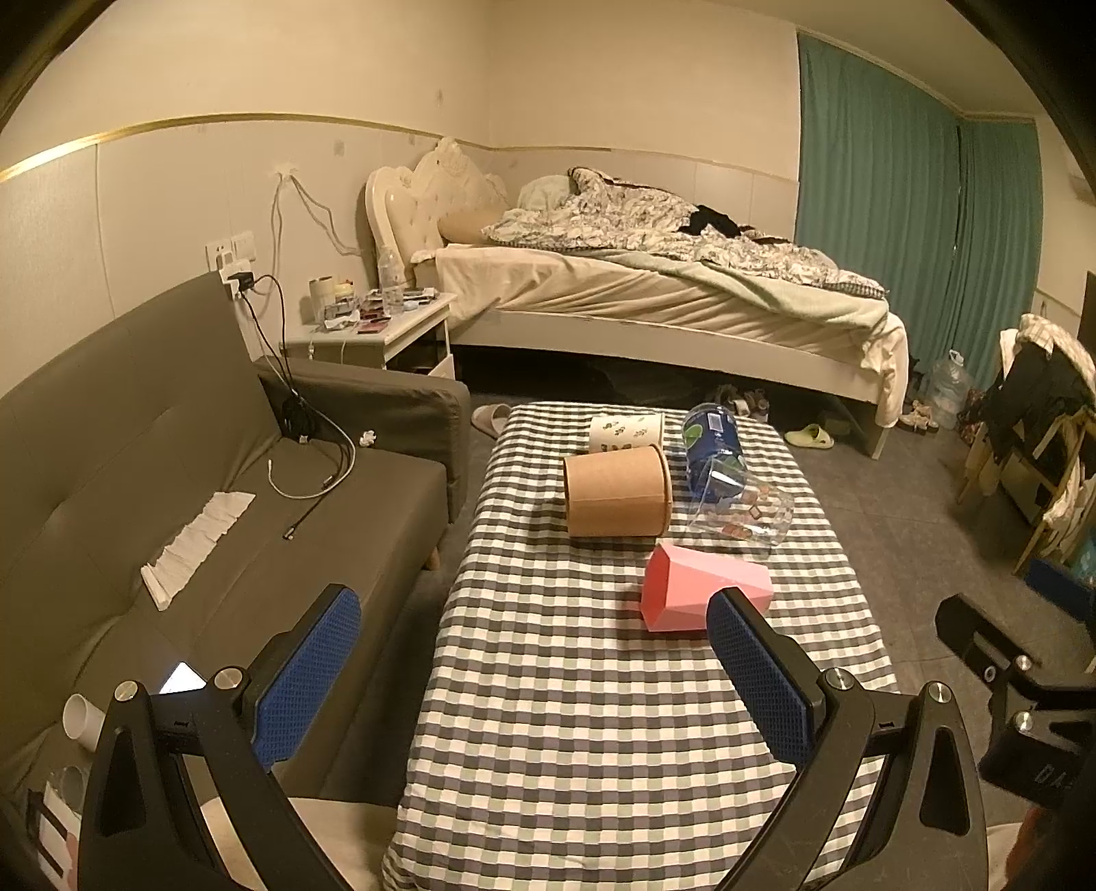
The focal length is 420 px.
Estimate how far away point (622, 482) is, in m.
0.35
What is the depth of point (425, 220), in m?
1.48
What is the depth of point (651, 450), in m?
0.37
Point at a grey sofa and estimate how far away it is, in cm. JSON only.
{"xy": [172, 480], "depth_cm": 61.4}
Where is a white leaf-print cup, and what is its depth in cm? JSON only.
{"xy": [627, 429], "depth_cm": 44.2}
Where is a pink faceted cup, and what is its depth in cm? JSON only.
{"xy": [692, 590], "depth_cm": 27.8}
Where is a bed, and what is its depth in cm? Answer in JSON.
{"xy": [651, 288], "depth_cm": 128.2}
